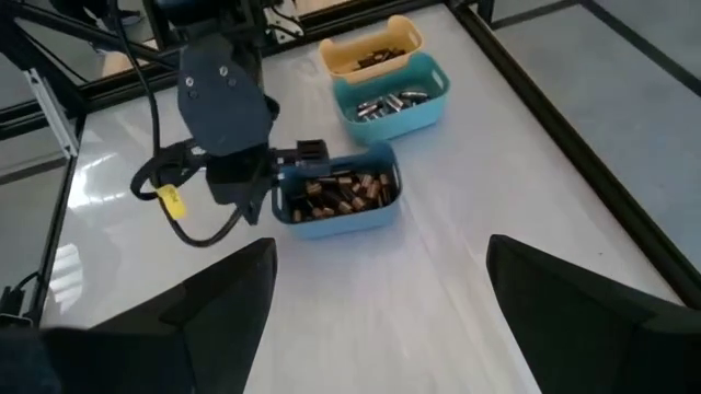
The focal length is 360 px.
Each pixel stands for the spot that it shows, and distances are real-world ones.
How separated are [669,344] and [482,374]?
349 mm

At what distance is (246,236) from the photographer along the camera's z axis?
485mm

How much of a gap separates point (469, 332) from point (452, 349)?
0.026 m

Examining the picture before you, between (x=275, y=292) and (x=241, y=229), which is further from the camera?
(x=241, y=229)

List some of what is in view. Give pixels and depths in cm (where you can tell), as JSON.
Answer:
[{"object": "green tray", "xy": [392, 107]}, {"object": "grey-blue tray", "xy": [340, 219], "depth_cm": 41.0}, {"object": "yellow tray", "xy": [372, 50], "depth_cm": 62.4}]

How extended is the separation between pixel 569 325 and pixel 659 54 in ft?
7.246

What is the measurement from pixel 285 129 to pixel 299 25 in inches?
10.28

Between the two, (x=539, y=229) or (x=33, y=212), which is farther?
(x=33, y=212)

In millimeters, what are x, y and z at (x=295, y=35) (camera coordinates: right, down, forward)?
(-103, -318, 700)

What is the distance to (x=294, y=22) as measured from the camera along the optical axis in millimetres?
713

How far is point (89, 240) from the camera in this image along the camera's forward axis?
52.9cm

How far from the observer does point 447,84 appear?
49.0 centimetres

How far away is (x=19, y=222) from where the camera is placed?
22.41 inches

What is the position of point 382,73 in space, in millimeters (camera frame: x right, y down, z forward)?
(56, -192, 554)

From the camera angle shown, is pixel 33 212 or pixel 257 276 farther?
pixel 33 212

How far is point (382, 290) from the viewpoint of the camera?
41.4cm

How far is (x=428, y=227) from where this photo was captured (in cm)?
44.7

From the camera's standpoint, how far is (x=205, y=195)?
53.7cm
